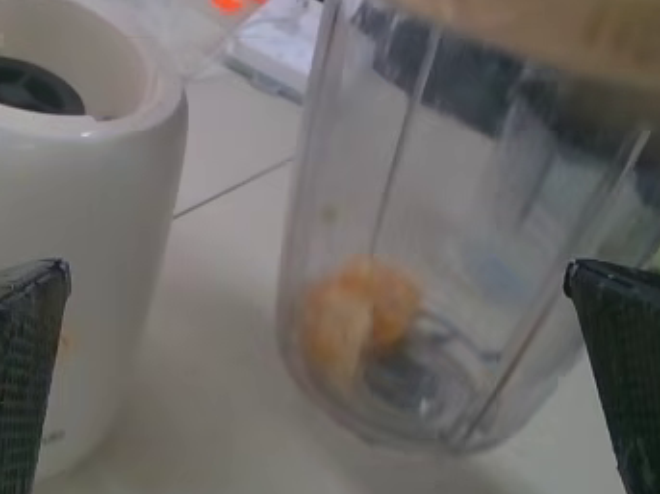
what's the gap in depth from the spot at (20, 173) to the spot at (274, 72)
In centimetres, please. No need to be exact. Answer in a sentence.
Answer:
The depth of the spot at (274, 72) minus the depth of the spot at (20, 173) comes out to 43cm.
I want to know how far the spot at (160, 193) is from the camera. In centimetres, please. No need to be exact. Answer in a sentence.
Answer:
From the viewpoint of this photo, the spot at (160, 193) is 23cm away.
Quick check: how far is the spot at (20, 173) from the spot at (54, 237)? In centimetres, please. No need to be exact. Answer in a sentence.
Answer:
The vector from the spot at (20, 173) to the spot at (54, 237) has a length of 2cm.
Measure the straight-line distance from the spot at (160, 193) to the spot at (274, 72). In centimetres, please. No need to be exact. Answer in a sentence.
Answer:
The spot at (160, 193) and the spot at (274, 72) sit about 41cm from each other.
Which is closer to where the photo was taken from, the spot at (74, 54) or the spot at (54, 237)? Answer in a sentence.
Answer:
For the spot at (74, 54) versus the spot at (54, 237), closer to the camera is the spot at (54, 237).
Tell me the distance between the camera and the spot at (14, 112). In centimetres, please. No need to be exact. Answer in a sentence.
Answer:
Measured from the camera, the spot at (14, 112) is 19cm away.
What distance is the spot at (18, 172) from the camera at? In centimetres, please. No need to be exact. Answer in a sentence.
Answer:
Along the camera's viewing axis, the spot at (18, 172) is 19cm out.
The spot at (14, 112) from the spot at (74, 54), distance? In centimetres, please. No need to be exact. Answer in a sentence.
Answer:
The spot at (14, 112) and the spot at (74, 54) are 7cm apart.
